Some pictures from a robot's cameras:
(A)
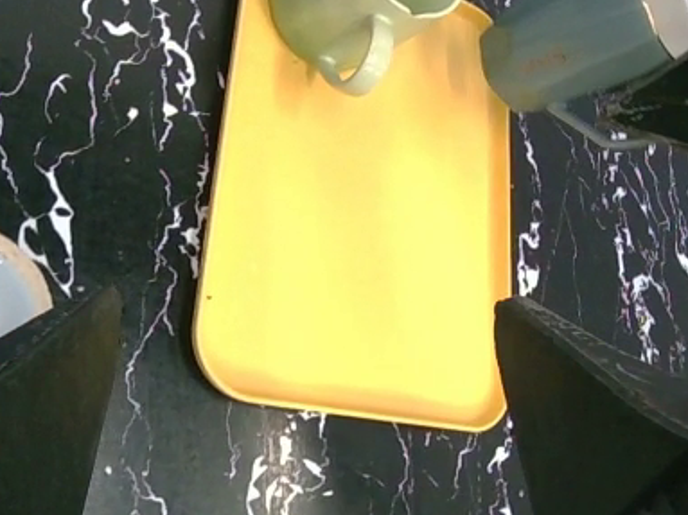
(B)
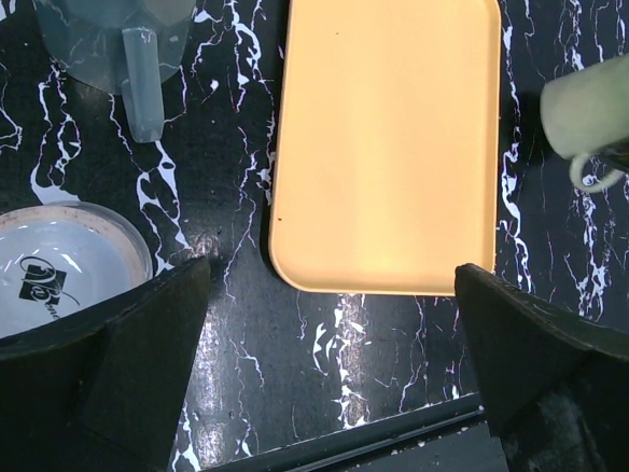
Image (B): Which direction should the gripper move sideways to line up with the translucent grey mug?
left
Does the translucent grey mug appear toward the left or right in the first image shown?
right
